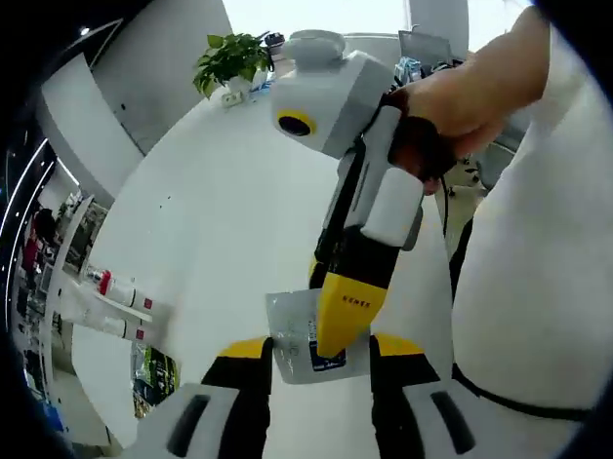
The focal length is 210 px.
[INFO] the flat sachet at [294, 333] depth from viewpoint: 108 mm
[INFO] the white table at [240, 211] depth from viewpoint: 344 mm
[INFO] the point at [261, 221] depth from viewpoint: 320 mm
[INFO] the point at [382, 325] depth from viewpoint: 198 mm
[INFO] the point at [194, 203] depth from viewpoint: 399 mm
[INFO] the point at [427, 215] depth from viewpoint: 258 mm
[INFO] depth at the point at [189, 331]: 245 mm
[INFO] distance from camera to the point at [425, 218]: 256 mm
